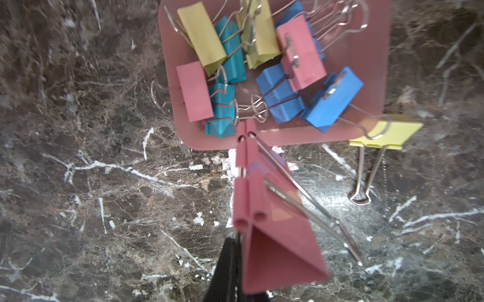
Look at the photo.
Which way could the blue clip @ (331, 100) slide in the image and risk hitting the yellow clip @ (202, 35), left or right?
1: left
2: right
1

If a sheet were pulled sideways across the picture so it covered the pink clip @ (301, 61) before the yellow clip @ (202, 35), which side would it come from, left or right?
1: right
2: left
1

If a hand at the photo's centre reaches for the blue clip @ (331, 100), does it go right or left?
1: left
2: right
2

